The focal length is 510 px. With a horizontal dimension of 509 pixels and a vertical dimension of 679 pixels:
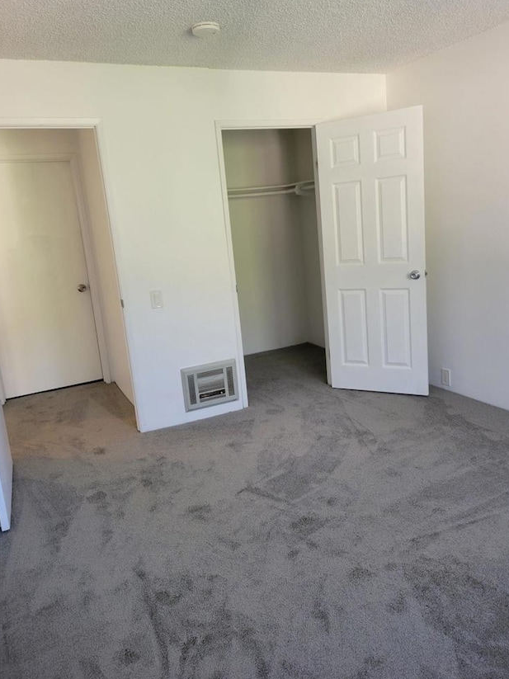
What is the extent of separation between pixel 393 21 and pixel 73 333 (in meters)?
3.74

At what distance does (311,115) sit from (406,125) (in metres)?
0.73

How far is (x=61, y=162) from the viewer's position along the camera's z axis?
184 inches

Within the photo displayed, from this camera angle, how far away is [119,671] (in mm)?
1720

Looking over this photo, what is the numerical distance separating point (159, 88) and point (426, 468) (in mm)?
2933

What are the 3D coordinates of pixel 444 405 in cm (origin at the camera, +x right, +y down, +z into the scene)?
(138, 48, 371)

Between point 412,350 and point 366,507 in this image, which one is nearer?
point 366,507

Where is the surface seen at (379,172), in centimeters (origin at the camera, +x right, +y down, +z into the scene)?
(92, -123, 375)

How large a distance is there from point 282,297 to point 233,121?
7.96 feet

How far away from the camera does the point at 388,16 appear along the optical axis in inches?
112

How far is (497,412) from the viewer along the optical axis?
350 centimetres

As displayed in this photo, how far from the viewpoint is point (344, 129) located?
381 centimetres

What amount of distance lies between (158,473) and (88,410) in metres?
1.52

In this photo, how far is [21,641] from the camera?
188 centimetres

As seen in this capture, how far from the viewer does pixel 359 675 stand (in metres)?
1.63

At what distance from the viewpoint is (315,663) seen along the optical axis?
1.68 metres

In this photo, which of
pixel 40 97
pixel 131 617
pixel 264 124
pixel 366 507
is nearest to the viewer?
pixel 131 617

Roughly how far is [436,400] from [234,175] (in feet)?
10.2

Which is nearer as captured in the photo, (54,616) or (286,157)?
(54,616)

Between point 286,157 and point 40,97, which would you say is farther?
point 286,157

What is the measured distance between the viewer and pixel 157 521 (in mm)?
2574

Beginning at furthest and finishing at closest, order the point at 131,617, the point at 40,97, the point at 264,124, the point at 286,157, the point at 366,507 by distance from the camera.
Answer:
1. the point at 286,157
2. the point at 264,124
3. the point at 40,97
4. the point at 366,507
5. the point at 131,617

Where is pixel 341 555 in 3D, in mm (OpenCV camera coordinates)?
(374, 924, 2187)
